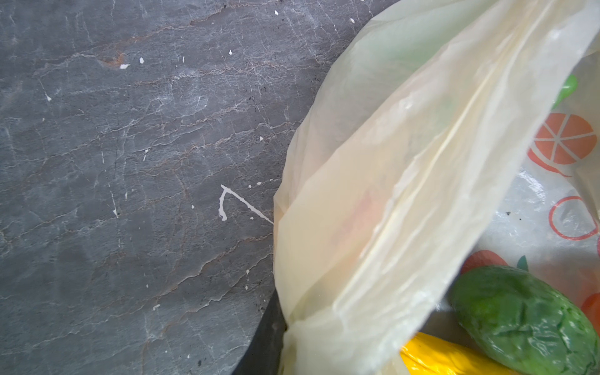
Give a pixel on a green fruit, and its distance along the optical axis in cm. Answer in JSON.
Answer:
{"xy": [519, 321], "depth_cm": 11.4}

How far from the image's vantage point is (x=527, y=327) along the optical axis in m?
0.11

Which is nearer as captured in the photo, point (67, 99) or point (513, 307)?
point (513, 307)

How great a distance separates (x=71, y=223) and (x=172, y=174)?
0.247ft

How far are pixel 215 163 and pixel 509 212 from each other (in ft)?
0.81

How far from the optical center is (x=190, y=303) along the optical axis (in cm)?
14.7

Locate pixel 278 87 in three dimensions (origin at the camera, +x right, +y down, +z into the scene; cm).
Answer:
(-1.9, -7.7, 18.7)

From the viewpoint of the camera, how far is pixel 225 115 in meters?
0.18

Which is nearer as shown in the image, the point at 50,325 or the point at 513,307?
the point at 513,307

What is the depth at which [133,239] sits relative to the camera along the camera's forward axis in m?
0.15

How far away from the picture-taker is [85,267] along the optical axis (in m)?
0.15

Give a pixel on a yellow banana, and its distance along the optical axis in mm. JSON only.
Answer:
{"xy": [438, 357], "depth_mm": 118}

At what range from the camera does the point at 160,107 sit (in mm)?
176

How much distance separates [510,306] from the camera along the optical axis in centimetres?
11.7

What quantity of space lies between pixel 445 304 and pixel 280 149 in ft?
0.54

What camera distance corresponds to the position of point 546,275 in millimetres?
167

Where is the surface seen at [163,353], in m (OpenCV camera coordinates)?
(-0.090, 0.108, 0.140)

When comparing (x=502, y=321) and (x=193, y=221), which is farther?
(x=193, y=221)

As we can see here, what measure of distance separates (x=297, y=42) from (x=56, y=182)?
223 mm
